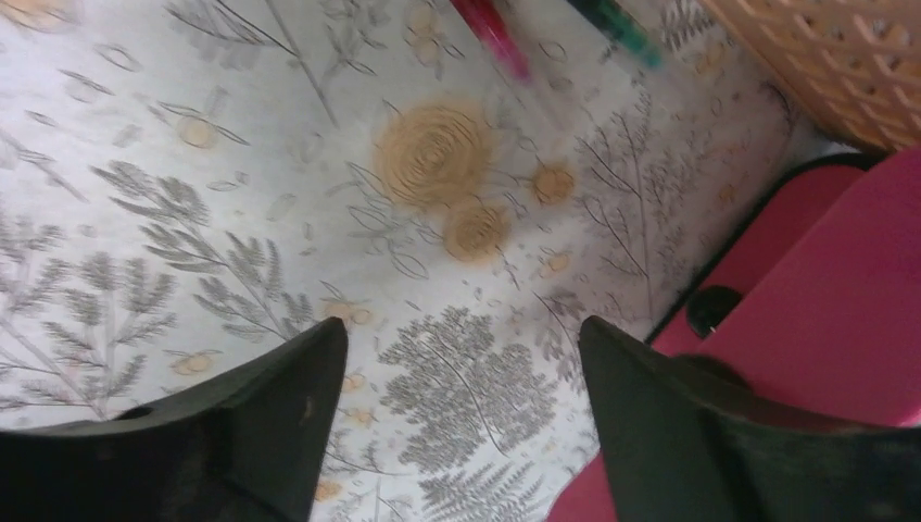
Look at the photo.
Q: teleop check: sideways distance from claw to the dark red pen at pixel <516, 62>? Round it.
A: right by 0.02 m
Q: Along the gripper's axis, how far is the dark red pen at pixel <516, 62> ahead of the jaws? Round it.
A: about 0.07 m
